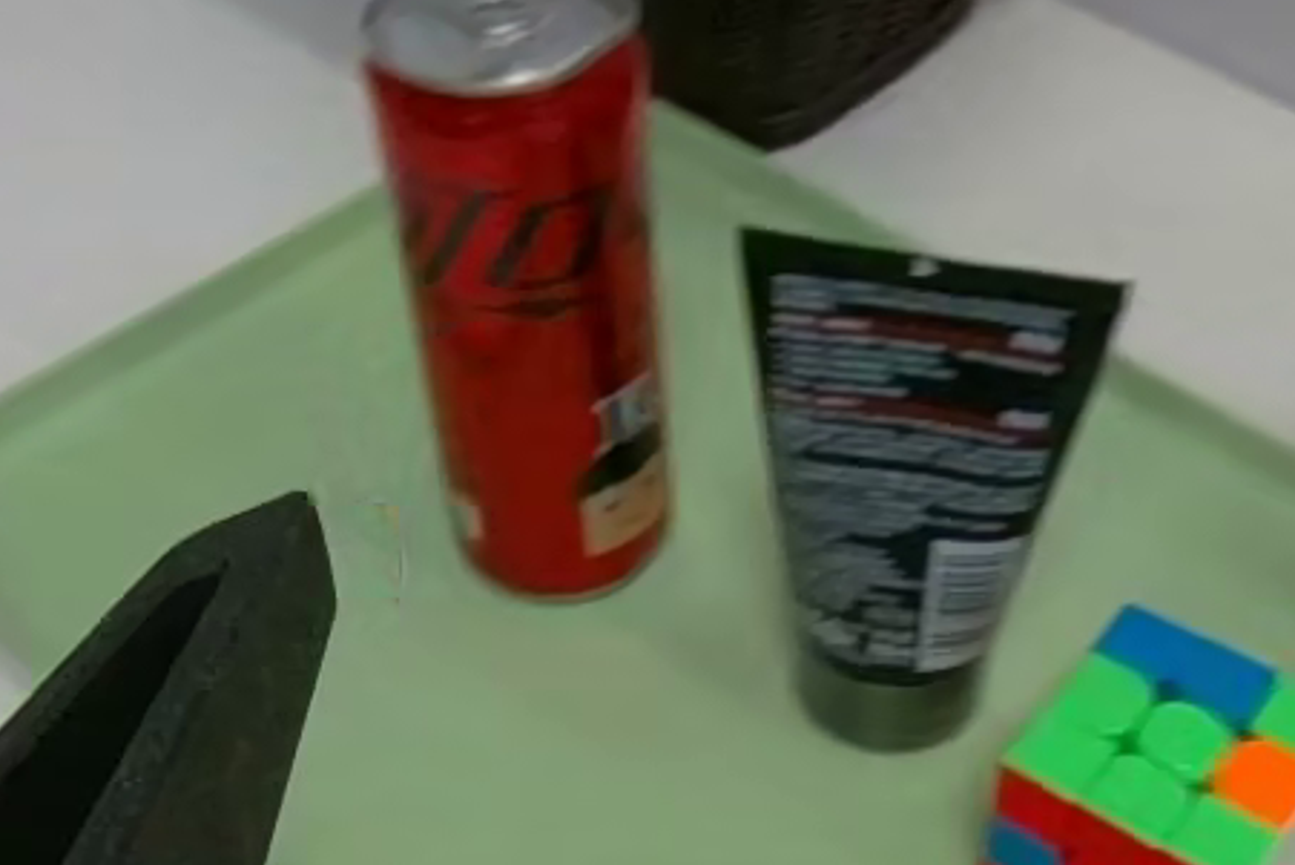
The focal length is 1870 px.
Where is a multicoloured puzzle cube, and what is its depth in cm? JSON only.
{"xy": [1170, 774], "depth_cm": 37.3}
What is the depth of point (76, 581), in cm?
46.5
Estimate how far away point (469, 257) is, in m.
0.390
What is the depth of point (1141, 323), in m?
0.559
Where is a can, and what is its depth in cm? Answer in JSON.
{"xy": [506, 70], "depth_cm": 36.5}
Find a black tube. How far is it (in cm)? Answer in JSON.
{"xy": [928, 357], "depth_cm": 37.3}
